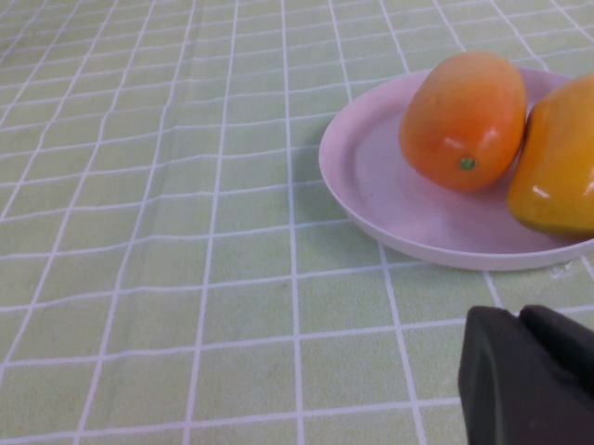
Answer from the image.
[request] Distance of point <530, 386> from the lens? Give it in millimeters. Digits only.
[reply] 80
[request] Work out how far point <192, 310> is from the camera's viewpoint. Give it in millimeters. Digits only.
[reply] 289
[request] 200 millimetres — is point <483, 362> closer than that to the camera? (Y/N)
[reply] Y
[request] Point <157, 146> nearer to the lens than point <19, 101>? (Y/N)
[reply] Y
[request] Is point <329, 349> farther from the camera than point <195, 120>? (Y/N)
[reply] N
